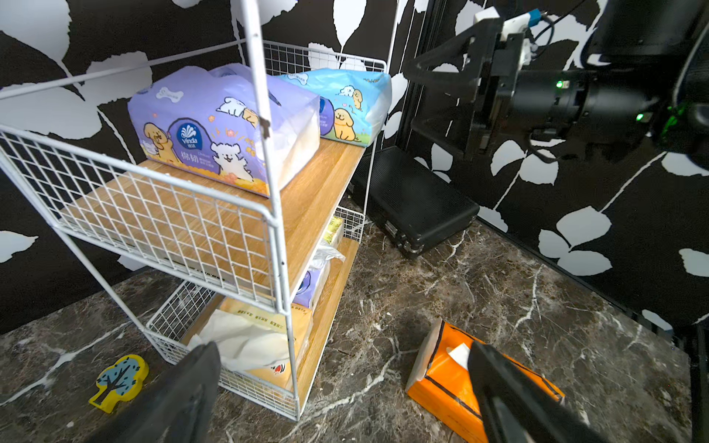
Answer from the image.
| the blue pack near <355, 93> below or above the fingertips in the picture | above |
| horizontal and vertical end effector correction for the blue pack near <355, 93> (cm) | 0.9 right, 7.6 up |
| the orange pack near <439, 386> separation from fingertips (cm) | 26.6 |
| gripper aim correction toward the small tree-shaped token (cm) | 28.0 left, 22.1 down |
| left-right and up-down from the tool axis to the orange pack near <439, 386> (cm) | 10.8 right, 21.5 down |
